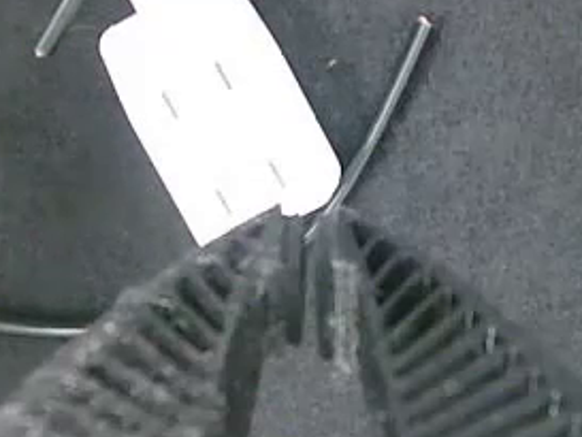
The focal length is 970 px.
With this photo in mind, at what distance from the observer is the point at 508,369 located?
0.10 m

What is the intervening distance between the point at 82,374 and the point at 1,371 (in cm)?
13.2

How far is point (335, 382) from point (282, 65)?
0.234ft

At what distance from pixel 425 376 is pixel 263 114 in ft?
0.32

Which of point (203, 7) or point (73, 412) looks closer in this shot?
point (73, 412)

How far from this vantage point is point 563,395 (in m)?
0.10

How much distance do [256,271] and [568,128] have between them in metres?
0.10

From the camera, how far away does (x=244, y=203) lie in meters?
0.20

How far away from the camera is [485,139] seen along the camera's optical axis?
0.20 metres

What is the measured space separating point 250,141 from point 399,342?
0.09 meters

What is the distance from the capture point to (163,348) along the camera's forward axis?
0.344 ft

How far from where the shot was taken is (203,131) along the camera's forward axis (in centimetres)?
18.9

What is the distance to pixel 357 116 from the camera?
200 millimetres

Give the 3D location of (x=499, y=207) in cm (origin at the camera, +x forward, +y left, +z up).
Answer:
(20.1, -4.4, 0.2)

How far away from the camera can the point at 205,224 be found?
0.20 meters

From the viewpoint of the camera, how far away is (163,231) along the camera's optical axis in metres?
0.21

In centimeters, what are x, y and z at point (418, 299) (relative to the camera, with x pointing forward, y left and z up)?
(11.4, -1.5, -0.9)

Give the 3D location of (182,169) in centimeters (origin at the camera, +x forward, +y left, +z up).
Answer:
(19.3, 2.1, 1.0)

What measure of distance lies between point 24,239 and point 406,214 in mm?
82
